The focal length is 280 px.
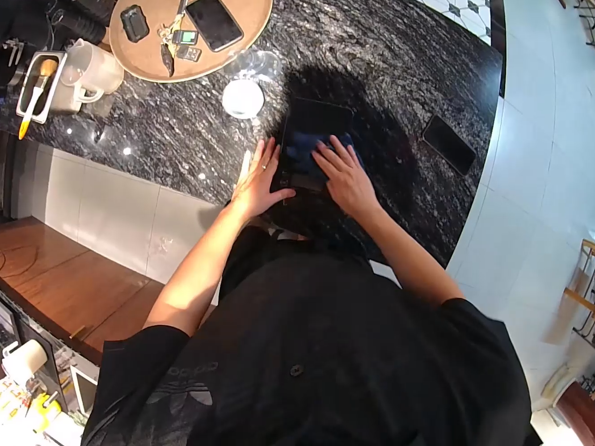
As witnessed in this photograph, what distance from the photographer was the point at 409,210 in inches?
22.97

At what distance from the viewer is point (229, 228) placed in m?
0.457

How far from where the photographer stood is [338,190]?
48.6 centimetres

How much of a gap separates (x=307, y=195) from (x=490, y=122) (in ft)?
1.736

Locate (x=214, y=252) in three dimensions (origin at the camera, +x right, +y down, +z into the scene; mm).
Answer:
(-128, 45, 412)

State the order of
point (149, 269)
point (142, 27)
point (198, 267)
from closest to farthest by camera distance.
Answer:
1. point (198, 267)
2. point (142, 27)
3. point (149, 269)

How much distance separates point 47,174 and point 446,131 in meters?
2.496

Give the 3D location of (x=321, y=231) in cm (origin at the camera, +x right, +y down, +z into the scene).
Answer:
(5.1, 1.9, 59.4)

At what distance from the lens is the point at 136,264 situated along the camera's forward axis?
4.955 ft

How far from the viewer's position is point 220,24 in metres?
0.465

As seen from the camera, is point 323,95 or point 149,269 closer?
point 323,95

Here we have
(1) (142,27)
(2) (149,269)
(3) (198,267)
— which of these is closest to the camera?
(3) (198,267)

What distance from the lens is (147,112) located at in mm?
522

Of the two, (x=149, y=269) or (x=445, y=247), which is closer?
(x=445, y=247)

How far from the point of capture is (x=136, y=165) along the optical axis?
549 mm

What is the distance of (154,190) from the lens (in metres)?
1.422

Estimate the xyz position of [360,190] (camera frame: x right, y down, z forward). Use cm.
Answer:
(11.3, -5.8, 48.2)

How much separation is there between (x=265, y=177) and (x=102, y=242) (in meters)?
1.572

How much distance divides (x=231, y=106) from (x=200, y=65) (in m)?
0.144

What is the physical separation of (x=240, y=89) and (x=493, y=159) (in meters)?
1.669

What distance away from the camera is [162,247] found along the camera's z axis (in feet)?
4.933

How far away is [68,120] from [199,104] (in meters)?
0.409

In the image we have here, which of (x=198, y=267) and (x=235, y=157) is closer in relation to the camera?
(x=198, y=267)
